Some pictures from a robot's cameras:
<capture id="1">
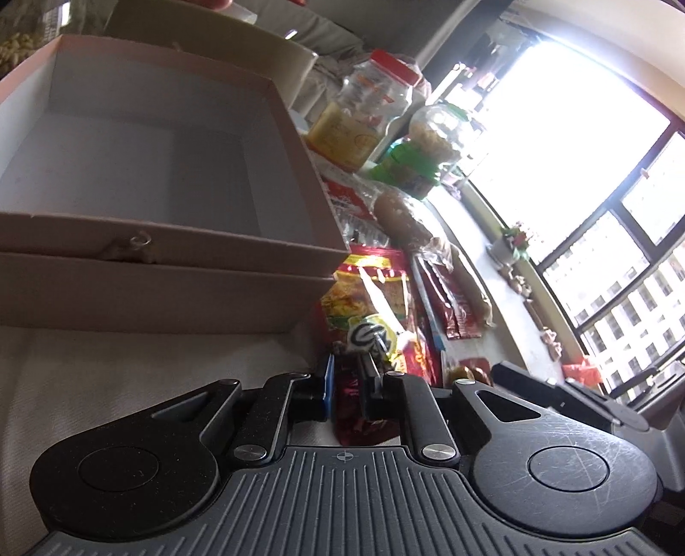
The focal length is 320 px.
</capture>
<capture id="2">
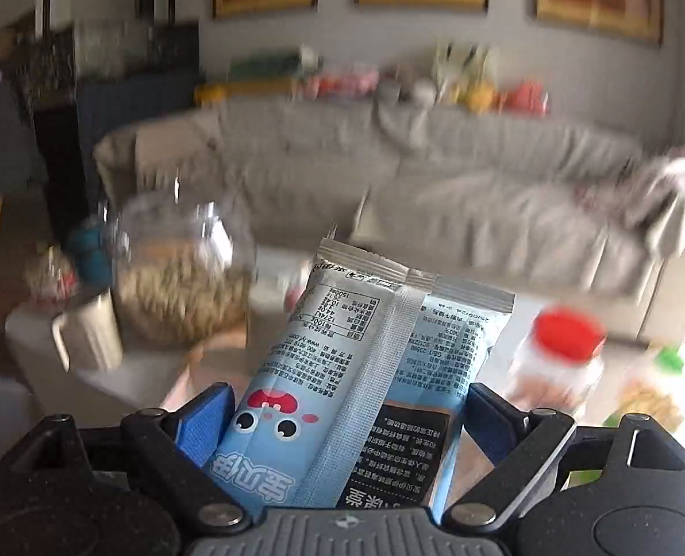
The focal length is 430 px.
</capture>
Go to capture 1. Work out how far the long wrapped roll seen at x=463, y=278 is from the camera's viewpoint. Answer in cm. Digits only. 32.7
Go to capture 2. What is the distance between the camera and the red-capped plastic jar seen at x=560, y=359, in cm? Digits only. 32.0
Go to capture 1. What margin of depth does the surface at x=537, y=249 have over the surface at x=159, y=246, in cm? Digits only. 237.7
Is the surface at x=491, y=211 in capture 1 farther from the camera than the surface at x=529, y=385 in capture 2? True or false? true
